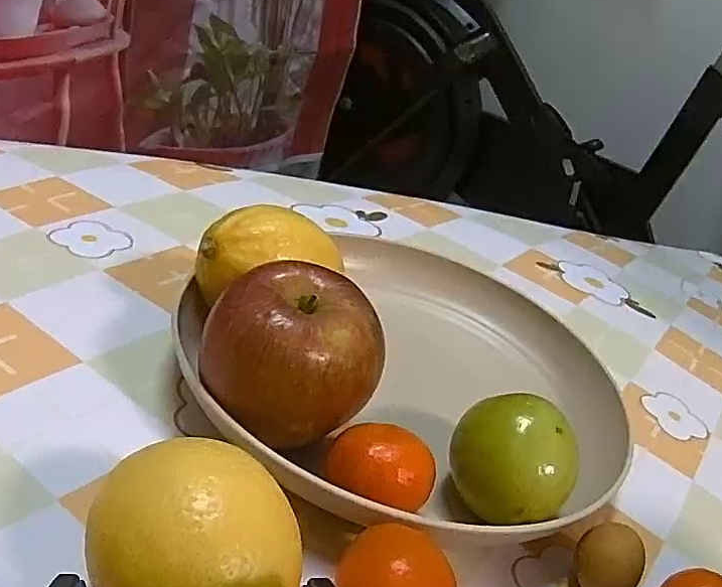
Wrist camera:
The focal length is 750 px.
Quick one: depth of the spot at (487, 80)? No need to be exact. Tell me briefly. Somewhere near 1.4 meters.
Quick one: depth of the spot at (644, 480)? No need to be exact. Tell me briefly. Somewhere near 0.3 meters.
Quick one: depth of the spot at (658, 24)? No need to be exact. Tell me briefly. Somewhere near 1.4 meters.
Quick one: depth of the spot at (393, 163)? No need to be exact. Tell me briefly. Somewhere near 1.5 meters.
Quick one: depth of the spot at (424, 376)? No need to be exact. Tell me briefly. Somewhere near 0.3 meters.
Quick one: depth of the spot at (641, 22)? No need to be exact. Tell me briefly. Somewhere near 1.4 meters.
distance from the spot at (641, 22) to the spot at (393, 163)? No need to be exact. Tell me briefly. Straight line: 0.6 meters.
